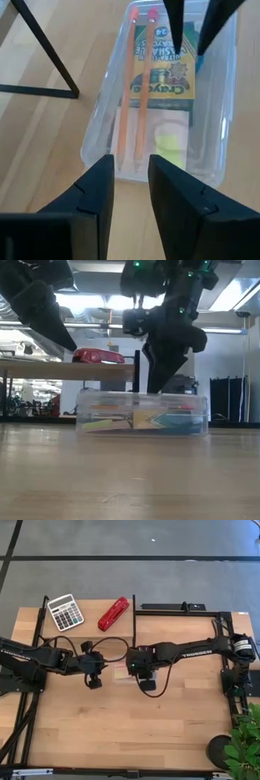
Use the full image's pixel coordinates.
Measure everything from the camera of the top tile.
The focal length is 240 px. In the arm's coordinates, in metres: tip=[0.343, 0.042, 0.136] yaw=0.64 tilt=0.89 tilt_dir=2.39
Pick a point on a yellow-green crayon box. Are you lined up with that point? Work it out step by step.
Yellow-green crayon box: at (166, 61)
Going straight down, the gripper lands at: (151, 220)
Gap right in the image ≈ 0.032 m
Gap up in the image ≈ 0.156 m
Image right, in the arm's axes = (cos(yaw), sin(yaw)) = (cos(0.64), sin(0.64)) = (0.802, 0.597)
Image up, in the arm's axes = (-sin(yaw), cos(yaw)) = (-0.597, 0.802)
Move = gap right * image right + gap up * image up = 0.032 * (0.802, 0.597) + 0.156 * (-0.597, 0.802) = (-0.067, 0.144) m
Goal = tip + move = (0.343, 0.042) + (-0.067, 0.144) = (0.276, 0.186) m
Length of the move = sqrt((-0.067)^2 + 0.144^2) = 0.159 m
Lined up (within 0.02 m)? 0.159 >= 0.02, so no
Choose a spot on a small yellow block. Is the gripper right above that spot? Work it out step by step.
Small yellow block: at (169, 144)
Going straight down, the gripper lands at: (151, 220)
Gap right in the image ≈ 0.024 m
Gap up in the image ≈ 0.068 m
Image right, in the arm's axes = (cos(yaw), sin(yaw)) = (cos(0.64), sin(0.64)) = (0.802, 0.597)
Image up, in the arm's axes = (-sin(yaw), cos(yaw)) = (-0.597, 0.802)
Move = gap right * image right + gap up * image up = 0.024 * (0.802, 0.597) + 0.068 * (-0.597, 0.802) = (-0.021, 0.069) m
Goal = tip + move = (0.343, 0.042) + (-0.021, 0.069) = (0.322, 0.111) m
Length of the move = sqrt((-0.021)^2 + 0.069^2) = 0.072 m
Lined up (within 0.02 m)? 0.072 >= 0.02, so no
